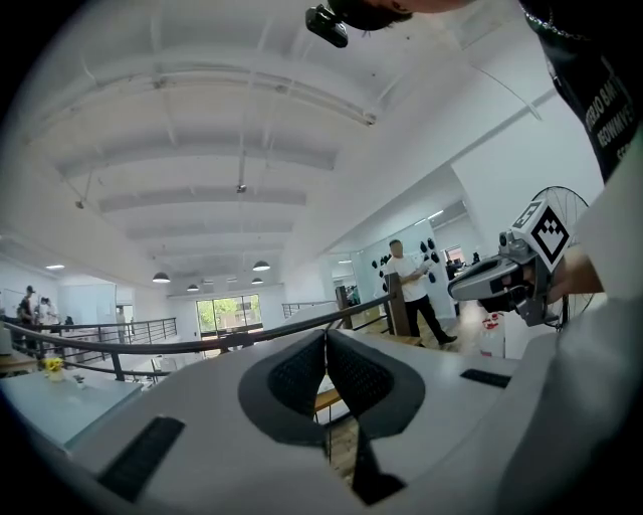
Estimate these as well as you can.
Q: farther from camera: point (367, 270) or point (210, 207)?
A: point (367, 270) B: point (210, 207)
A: A
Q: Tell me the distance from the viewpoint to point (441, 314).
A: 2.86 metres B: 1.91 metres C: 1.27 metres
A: A
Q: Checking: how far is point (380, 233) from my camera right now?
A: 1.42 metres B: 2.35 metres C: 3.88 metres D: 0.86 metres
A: C
